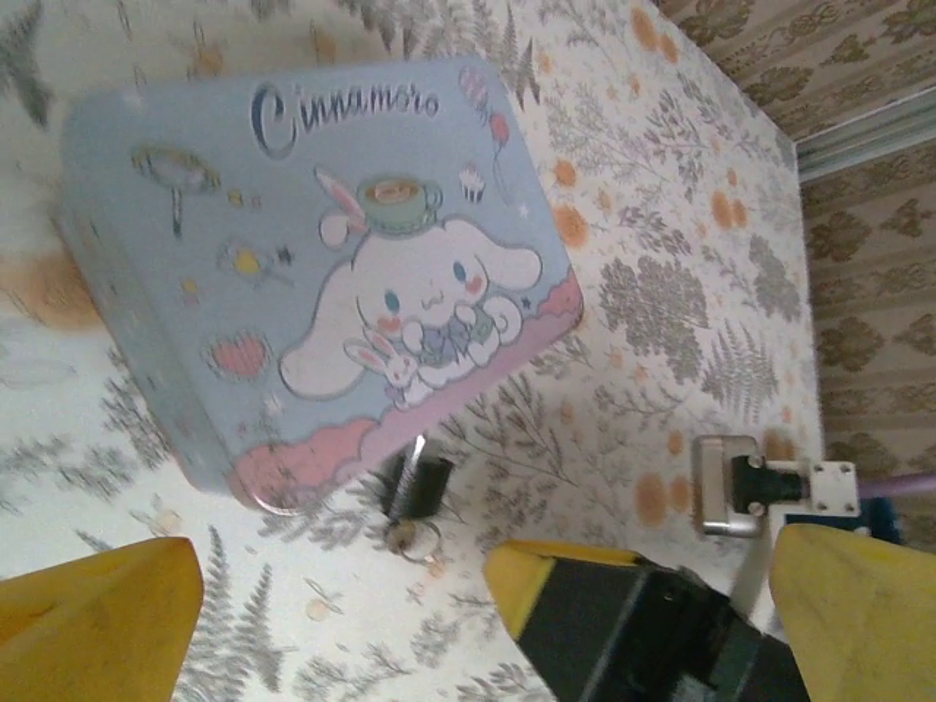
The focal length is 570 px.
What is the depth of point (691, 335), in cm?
48.2
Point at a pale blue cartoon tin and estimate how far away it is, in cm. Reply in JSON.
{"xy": [319, 255], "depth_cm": 18.4}
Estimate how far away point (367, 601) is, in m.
0.258
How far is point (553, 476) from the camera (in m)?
0.349
